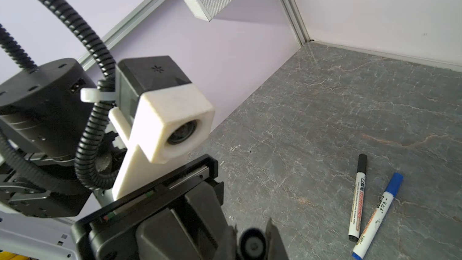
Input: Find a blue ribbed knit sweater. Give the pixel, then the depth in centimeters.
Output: Not in this picture
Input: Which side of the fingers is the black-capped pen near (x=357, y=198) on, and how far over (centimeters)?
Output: Right 17.7 cm
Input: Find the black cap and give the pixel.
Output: (x=252, y=246)
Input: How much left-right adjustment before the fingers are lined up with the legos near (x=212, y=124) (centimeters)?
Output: Can't see any legos
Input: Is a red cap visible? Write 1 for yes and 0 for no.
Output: 0
